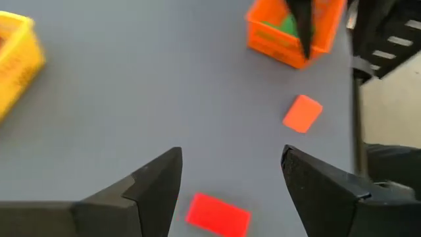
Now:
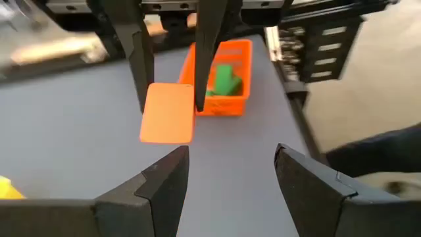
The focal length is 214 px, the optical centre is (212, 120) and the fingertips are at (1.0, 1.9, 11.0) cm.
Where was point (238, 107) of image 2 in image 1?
[300, 58]
